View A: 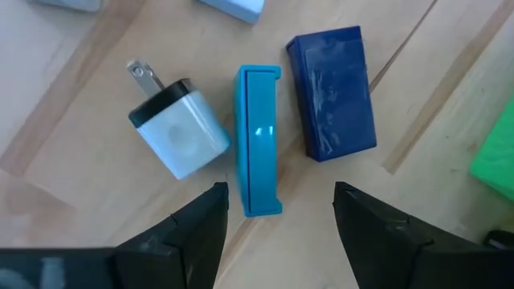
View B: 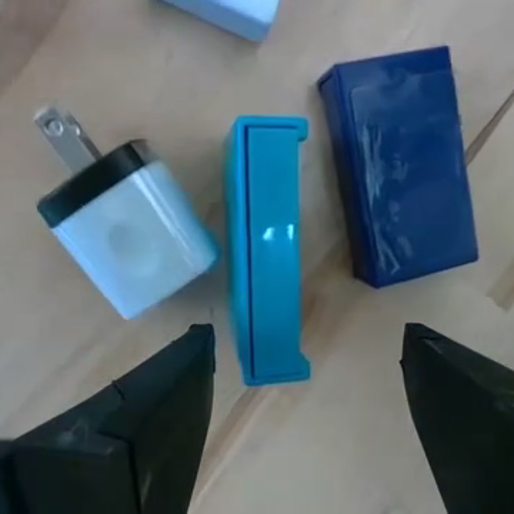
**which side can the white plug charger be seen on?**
Left

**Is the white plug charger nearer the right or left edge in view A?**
Left

